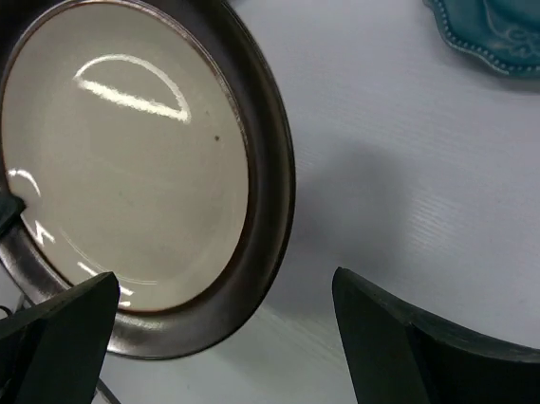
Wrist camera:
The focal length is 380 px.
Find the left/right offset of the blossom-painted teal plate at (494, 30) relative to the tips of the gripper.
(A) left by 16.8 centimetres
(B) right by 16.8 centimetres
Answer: (B) right by 16.8 centimetres
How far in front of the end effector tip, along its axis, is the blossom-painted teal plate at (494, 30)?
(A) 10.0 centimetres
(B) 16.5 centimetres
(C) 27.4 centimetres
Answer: (B) 16.5 centimetres
